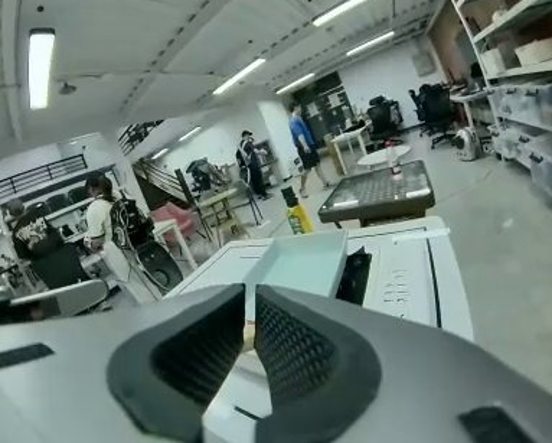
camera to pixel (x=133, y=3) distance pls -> Maybe 114.5 cm.
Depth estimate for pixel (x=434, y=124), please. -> Somewhere near 341.4 cm.
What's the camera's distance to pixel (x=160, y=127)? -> It's about 454.3 cm away.
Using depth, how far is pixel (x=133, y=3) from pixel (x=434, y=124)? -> Straight line: 493.0 cm.
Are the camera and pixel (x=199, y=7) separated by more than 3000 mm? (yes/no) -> no
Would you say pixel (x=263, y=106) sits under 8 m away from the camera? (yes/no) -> yes
